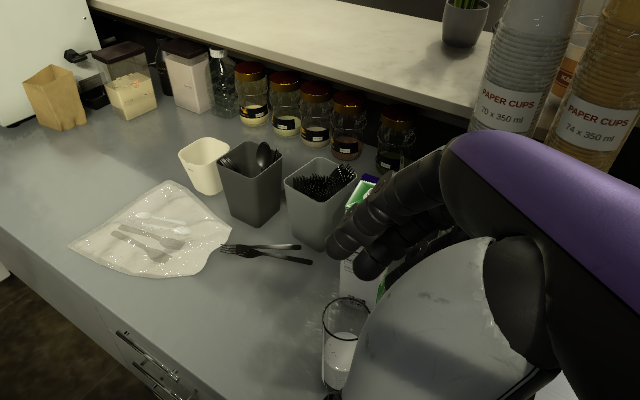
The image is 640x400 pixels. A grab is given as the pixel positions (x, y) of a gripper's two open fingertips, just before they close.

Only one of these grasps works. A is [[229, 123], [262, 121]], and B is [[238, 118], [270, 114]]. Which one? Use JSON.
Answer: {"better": "B", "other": "slips"}

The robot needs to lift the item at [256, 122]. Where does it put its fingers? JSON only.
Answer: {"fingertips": [[238, 117], [270, 116]]}

